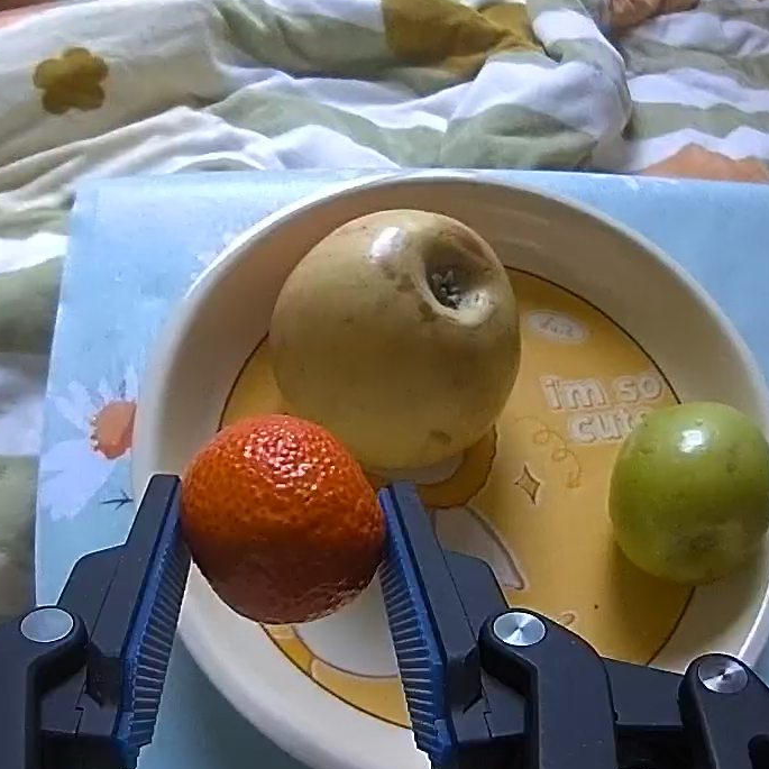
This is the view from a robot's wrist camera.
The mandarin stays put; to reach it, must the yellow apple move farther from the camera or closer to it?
closer
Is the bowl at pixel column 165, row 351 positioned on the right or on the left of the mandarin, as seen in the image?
left
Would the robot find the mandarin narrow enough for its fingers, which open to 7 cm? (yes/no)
yes
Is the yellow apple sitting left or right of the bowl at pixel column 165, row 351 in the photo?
right
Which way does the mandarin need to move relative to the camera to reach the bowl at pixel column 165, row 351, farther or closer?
farther
